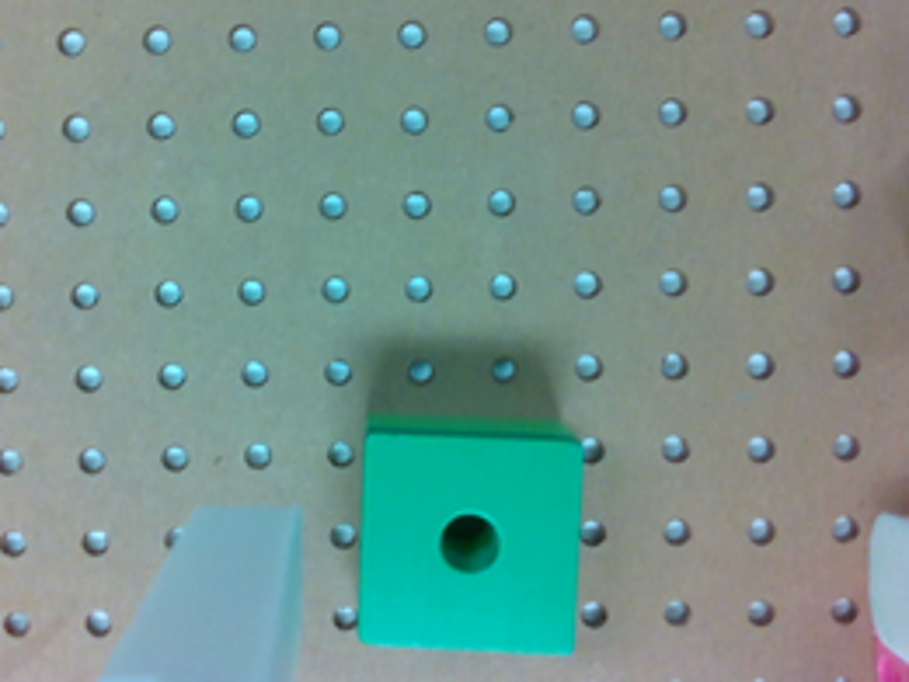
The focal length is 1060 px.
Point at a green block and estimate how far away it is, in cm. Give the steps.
Pixel: (468, 534)
Endpoints: (467, 647), (474, 421)
Size in the image = sqrt((474 - 467)^2 + (647 - 421)^2) = 226 px
Real size ≈ 6.2 cm
Depth = focal length * real size / size in the image = 1060 * 6.2 / 226 = 29.1 cm
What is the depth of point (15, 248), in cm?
32.2
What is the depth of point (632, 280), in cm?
32.0
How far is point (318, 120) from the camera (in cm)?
31.8
